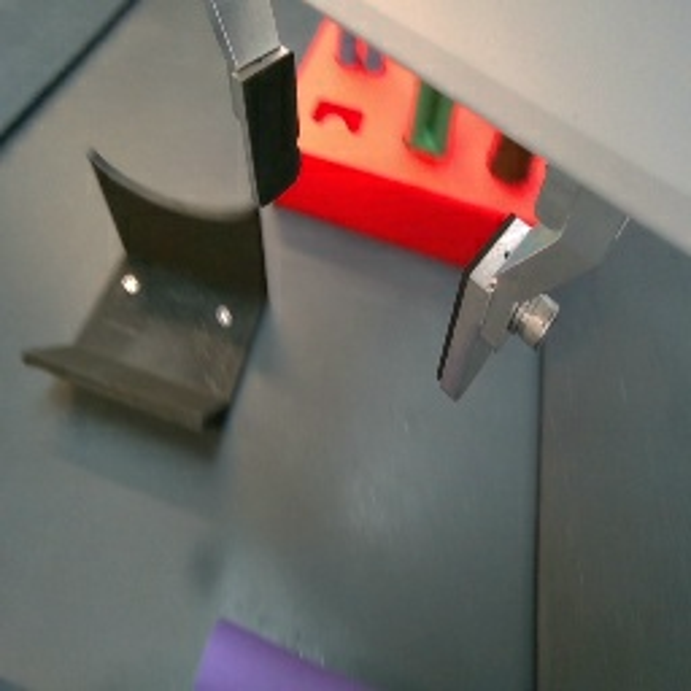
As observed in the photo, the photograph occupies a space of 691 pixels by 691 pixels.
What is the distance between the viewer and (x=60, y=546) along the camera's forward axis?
0.24 metres

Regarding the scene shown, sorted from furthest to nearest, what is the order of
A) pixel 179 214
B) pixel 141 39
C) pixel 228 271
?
pixel 141 39 > pixel 228 271 > pixel 179 214

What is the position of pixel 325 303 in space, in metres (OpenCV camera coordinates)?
(-0.010, -0.024, 0.327)

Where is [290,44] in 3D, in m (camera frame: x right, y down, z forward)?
(-0.056, -0.263, 0.487)

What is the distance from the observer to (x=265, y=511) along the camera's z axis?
0.843ft

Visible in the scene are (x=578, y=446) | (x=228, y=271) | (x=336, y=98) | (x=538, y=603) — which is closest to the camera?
(x=538, y=603)

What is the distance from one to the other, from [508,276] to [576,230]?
17 mm

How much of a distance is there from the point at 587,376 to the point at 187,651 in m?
0.27

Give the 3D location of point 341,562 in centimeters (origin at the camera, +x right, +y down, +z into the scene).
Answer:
(0.2, 9.6, 24.7)

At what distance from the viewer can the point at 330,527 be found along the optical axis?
25.5 cm

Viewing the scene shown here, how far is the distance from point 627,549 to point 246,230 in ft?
0.84

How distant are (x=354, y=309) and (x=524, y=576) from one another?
0.578 feet

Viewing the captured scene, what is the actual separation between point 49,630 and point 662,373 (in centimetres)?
35.7

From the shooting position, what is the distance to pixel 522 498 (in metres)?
0.27

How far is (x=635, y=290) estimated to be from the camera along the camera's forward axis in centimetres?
27.6

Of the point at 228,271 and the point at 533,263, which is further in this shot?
the point at 228,271

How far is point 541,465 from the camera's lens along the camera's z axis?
0.27 metres

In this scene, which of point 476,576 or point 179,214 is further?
point 179,214

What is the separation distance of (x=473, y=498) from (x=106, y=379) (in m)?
0.23

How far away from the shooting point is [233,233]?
0.928 feet

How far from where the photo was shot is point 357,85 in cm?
36.9

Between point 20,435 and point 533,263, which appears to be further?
point 20,435

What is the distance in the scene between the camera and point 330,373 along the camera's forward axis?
30.1cm
